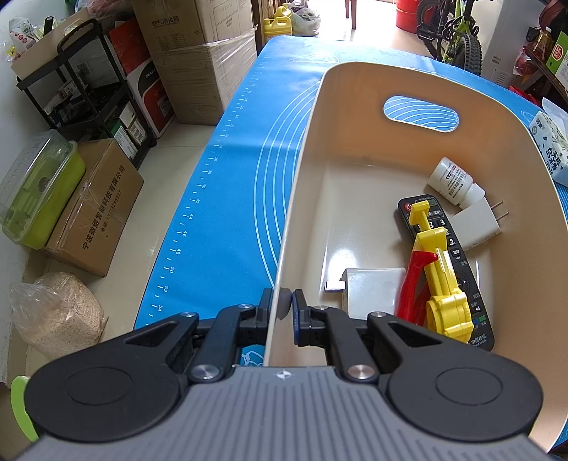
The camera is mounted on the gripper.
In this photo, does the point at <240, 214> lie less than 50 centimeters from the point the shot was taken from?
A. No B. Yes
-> B.
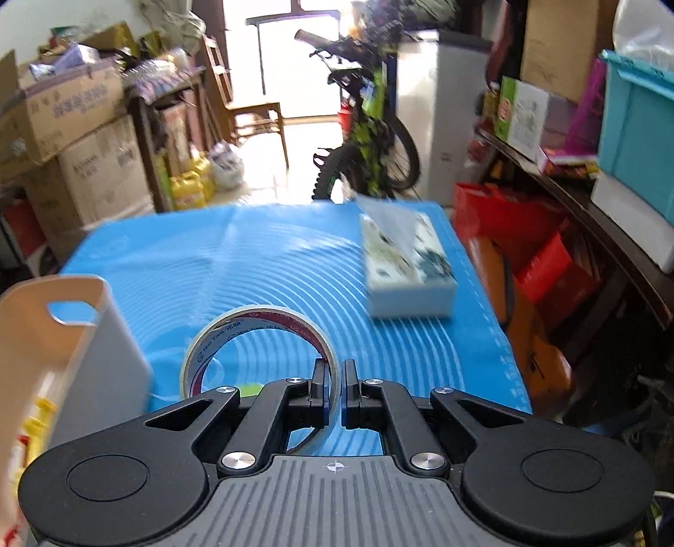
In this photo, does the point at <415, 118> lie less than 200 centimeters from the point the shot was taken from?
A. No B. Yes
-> B.
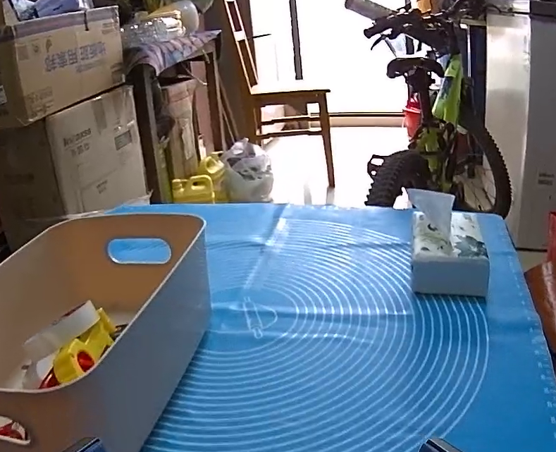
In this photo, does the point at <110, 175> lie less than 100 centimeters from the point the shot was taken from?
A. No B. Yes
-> A.
